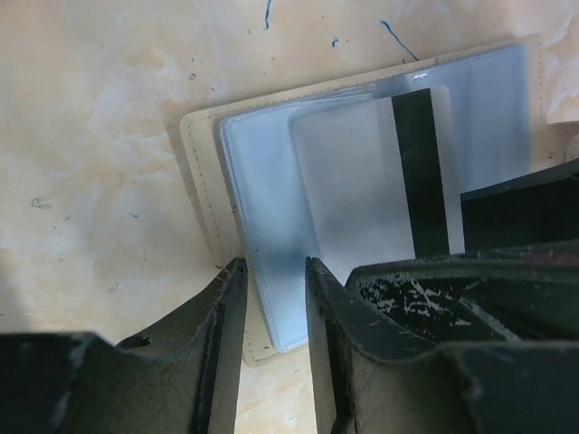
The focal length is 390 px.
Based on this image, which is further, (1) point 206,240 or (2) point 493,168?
(2) point 493,168

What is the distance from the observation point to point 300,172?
153 millimetres

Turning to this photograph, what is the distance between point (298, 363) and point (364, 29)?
14.2 centimetres

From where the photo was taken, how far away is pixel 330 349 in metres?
0.076

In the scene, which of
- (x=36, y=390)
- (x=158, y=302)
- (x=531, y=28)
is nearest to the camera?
(x=36, y=390)

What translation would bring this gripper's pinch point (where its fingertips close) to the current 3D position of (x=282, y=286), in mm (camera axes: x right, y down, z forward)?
(3, 9, 11)

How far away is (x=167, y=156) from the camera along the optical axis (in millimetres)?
140

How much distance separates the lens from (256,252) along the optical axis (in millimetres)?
154

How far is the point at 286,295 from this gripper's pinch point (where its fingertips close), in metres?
0.018

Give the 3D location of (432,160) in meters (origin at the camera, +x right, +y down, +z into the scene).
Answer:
(0.060, -0.024, 0.166)

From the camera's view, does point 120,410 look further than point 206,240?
No

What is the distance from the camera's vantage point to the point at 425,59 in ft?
0.542

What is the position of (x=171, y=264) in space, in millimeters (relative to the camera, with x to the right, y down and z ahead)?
(-45, 18, 146)

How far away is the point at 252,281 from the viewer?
15.7 centimetres

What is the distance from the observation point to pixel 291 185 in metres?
0.153

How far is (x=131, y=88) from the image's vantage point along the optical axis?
13.2 cm

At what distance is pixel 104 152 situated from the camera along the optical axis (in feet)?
0.436

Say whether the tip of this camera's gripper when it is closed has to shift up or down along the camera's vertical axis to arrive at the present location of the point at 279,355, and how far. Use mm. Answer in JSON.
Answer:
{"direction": "down", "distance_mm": 40}

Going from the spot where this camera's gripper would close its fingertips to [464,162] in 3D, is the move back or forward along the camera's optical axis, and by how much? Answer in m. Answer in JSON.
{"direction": "forward", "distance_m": 0.028}

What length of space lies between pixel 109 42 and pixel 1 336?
0.404ft

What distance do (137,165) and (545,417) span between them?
13.4cm

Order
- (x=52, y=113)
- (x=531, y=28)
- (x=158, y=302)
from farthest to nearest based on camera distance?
(x=531, y=28)
(x=158, y=302)
(x=52, y=113)

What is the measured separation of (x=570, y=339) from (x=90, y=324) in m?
0.148

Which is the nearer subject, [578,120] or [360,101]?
[360,101]

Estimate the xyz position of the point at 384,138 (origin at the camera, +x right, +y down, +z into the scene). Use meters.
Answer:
(0.038, -0.031, 0.158)

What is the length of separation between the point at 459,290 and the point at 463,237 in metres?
0.062

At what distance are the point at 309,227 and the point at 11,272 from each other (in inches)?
4.28
